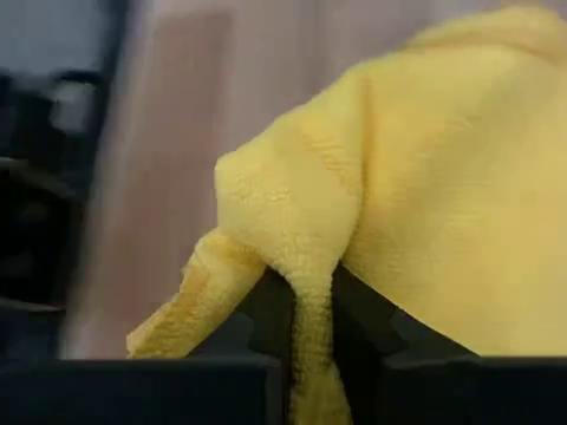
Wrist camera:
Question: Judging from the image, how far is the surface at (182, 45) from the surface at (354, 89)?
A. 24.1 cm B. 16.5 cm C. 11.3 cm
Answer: C. 11.3 cm

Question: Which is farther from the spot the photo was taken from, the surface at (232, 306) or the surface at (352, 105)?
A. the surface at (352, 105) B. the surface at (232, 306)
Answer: A. the surface at (352, 105)

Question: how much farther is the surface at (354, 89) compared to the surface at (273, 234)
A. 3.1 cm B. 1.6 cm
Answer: A. 3.1 cm

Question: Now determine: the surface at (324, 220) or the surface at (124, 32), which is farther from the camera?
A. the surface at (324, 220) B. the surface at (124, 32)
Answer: B. the surface at (124, 32)

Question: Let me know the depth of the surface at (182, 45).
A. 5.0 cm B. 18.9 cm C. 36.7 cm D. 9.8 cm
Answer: B. 18.9 cm

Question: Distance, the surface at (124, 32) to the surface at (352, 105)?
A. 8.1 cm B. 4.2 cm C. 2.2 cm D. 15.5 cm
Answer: D. 15.5 cm

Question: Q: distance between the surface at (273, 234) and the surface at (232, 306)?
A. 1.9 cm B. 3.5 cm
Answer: A. 1.9 cm

